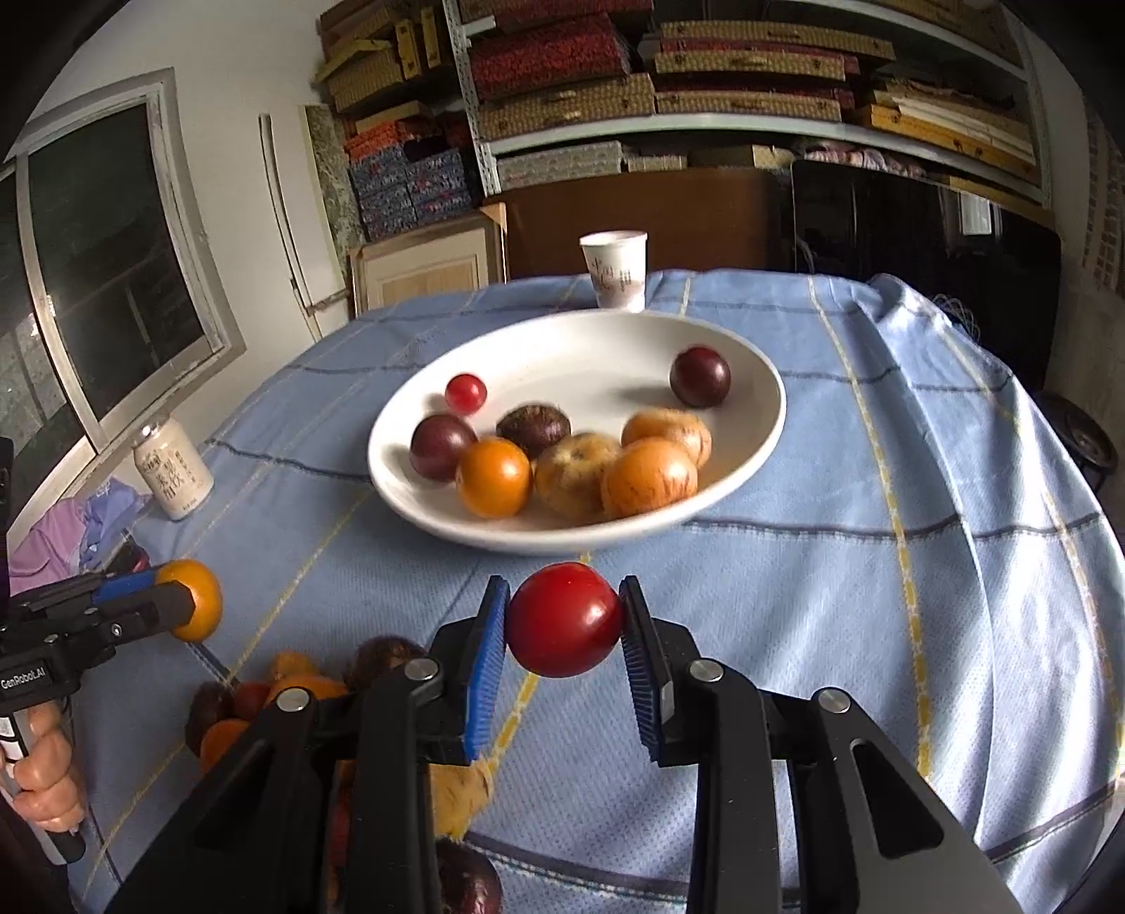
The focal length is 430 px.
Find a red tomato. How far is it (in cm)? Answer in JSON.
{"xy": [564, 620], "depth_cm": 10.5}
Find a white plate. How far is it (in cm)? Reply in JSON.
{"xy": [603, 366], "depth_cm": 33.3}
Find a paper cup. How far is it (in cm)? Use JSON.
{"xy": [615, 255], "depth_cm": 40.3}
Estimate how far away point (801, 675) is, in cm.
13.6
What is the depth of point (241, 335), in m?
1.071
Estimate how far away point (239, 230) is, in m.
0.934
